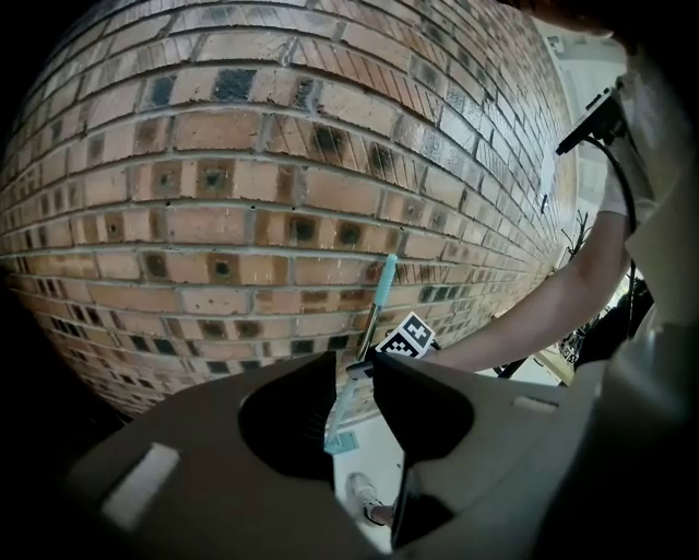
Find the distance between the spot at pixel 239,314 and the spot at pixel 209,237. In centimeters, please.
They're about 13.4 cm apart.
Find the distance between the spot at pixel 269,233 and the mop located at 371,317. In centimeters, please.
They're about 24.2 cm apart.
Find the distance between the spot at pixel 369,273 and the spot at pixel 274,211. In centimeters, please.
They're about 18.8 cm apart.
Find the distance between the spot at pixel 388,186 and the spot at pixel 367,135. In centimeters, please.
They're about 8.1 cm apart.
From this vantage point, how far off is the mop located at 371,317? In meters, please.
It's about 0.327 m away.
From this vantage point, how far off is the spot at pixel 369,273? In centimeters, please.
The spot at pixel 369,273 sits about 30.0 cm away.
